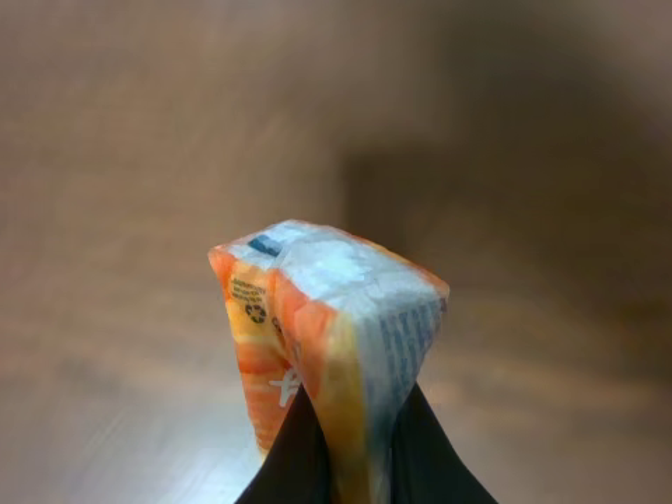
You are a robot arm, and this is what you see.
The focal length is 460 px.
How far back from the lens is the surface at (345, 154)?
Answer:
About 19.7 centimetres
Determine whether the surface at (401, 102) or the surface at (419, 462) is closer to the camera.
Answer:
The surface at (419, 462)
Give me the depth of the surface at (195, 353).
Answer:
About 18.9 centimetres
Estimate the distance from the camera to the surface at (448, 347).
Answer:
About 18.7 centimetres
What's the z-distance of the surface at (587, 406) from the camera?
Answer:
About 18.4 centimetres
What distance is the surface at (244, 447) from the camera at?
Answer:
About 18.5 centimetres
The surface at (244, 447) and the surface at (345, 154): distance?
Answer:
About 12.9 centimetres
